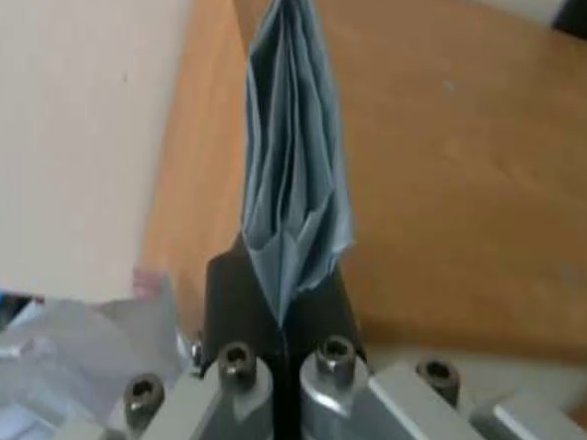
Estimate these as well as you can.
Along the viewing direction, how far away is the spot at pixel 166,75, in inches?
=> About 20.1 in.
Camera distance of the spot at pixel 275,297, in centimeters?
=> About 11.4 cm.
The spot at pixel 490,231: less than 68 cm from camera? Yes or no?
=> Yes.
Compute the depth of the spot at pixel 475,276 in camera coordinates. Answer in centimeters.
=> About 24.8 cm.
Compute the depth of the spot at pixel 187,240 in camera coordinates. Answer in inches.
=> About 14.9 in.
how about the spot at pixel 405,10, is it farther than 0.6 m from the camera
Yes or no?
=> No.
